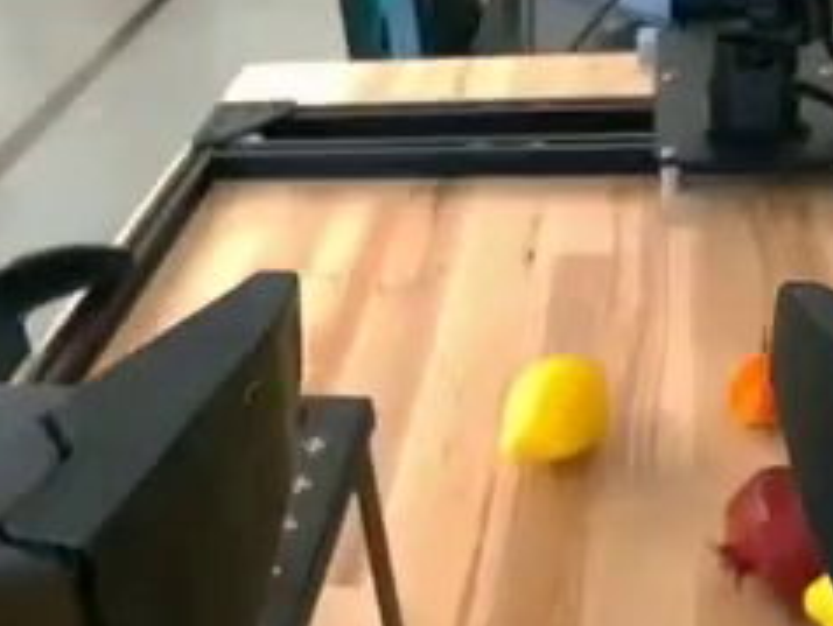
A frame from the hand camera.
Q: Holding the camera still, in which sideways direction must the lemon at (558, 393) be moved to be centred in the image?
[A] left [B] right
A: A
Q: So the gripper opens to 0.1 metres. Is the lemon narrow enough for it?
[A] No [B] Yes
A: B
